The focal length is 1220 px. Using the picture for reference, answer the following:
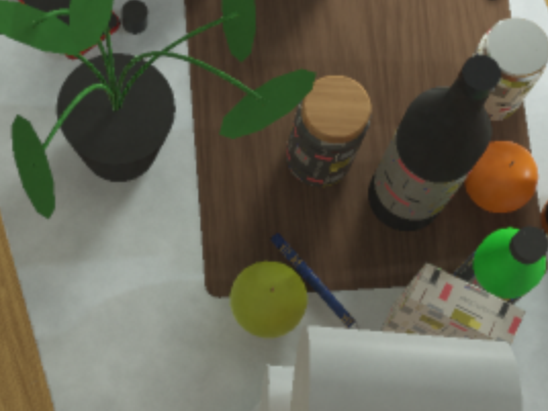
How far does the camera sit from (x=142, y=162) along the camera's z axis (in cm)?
114.5

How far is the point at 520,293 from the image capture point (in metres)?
1.08

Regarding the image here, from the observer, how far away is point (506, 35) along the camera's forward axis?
1181 mm

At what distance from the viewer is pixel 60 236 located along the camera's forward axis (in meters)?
1.20

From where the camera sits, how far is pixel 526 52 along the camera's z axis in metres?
1.18

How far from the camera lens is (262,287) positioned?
44.45 inches

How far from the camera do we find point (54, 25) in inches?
34.20

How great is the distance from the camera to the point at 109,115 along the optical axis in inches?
44.60

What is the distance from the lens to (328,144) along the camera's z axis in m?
1.12
